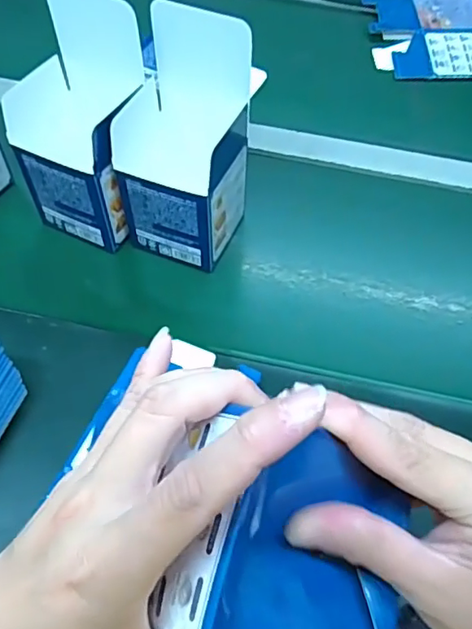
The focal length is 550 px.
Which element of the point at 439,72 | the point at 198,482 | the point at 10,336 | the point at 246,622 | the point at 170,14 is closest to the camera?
the point at 198,482

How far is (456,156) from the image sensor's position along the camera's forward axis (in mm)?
582

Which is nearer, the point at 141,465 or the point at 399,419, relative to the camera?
the point at 141,465

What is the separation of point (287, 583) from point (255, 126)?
19.82 inches

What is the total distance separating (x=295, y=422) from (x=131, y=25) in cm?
36.6

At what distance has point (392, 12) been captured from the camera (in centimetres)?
68.5

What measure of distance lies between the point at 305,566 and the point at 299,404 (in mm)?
85

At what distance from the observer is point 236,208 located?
506 mm

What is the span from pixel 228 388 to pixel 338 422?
3.9cm

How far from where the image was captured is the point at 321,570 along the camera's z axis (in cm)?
20.2

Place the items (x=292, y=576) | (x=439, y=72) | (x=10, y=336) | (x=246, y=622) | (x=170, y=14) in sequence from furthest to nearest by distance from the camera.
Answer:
(x=439, y=72) → (x=10, y=336) → (x=170, y=14) → (x=292, y=576) → (x=246, y=622)

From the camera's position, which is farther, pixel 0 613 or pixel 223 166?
pixel 223 166

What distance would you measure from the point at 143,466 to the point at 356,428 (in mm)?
71

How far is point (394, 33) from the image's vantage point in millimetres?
675

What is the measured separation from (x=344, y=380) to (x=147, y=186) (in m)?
0.221

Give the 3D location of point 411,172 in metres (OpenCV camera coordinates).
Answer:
(0.180, -0.145, 0.561)

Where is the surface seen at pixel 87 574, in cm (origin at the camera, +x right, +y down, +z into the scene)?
(-4.2, 7.5, 15.6)

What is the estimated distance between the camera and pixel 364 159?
22.58 inches

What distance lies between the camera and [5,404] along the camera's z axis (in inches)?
15.91

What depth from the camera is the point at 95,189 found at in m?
0.451

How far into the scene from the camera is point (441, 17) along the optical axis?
678 millimetres

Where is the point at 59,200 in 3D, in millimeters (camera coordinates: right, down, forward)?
(-152, -97, 483)
